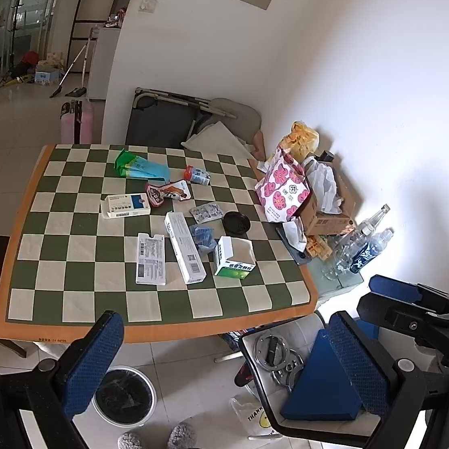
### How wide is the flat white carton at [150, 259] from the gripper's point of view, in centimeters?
7.3 centimeters

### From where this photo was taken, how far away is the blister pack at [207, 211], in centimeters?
77.6 centimeters

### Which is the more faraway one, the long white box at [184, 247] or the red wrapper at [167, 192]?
the red wrapper

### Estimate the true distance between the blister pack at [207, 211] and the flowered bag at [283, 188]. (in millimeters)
267 millimeters

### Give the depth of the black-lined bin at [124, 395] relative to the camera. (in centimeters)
85.7 centimeters

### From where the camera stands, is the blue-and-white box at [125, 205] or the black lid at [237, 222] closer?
the blue-and-white box

